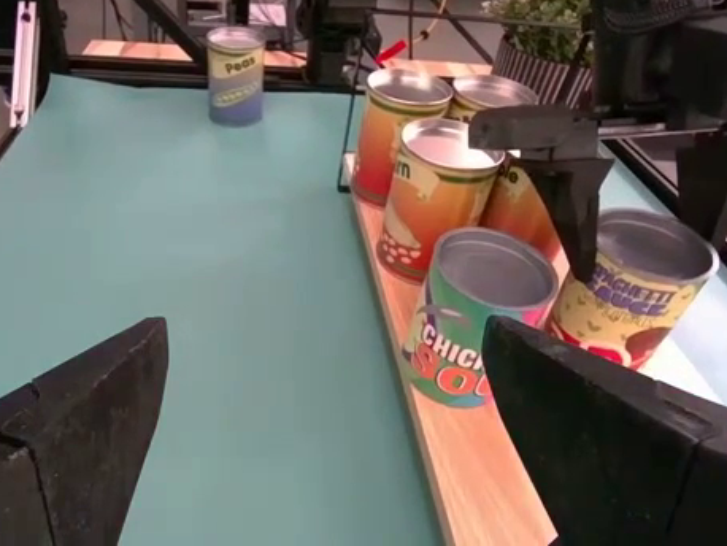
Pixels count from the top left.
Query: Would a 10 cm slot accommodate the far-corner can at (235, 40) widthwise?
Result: Yes
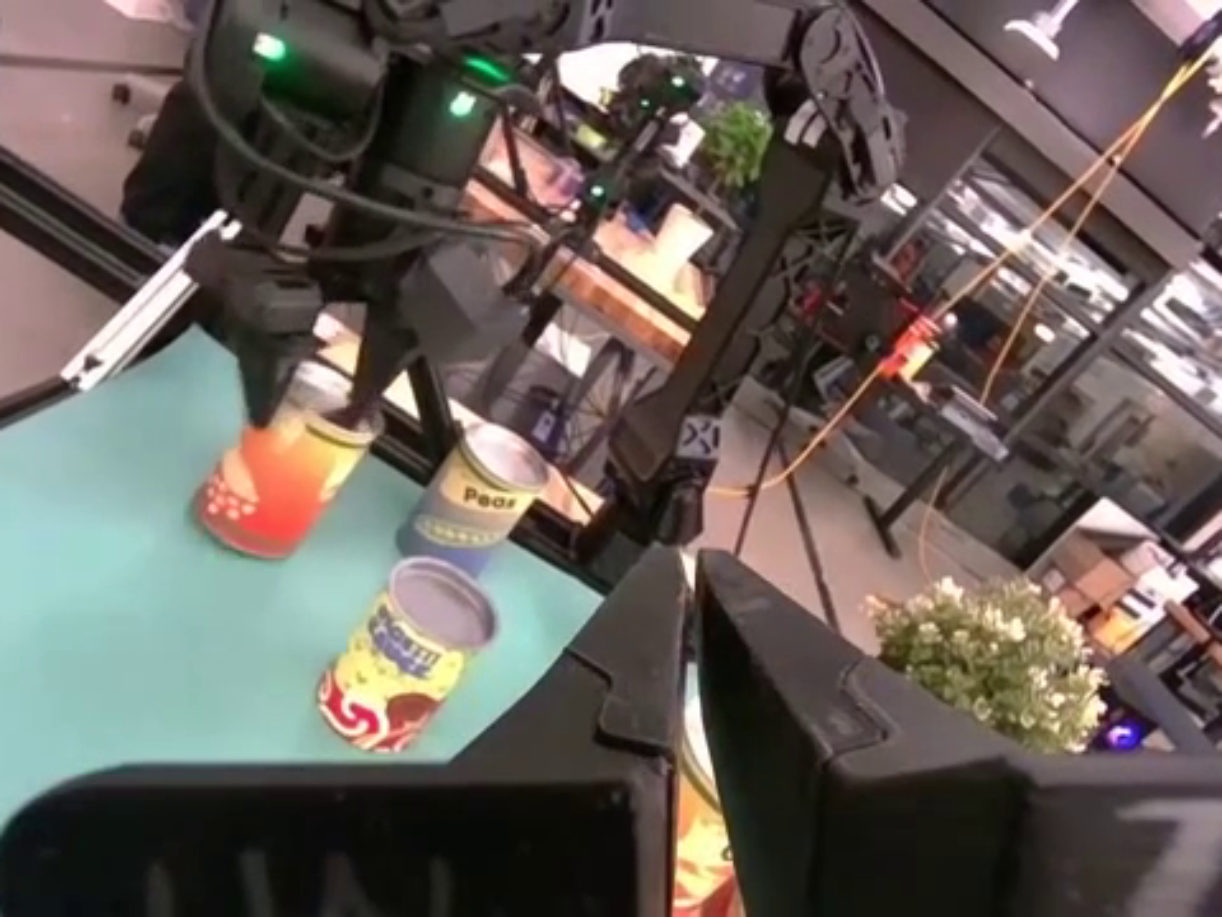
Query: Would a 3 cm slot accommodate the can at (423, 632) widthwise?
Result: No
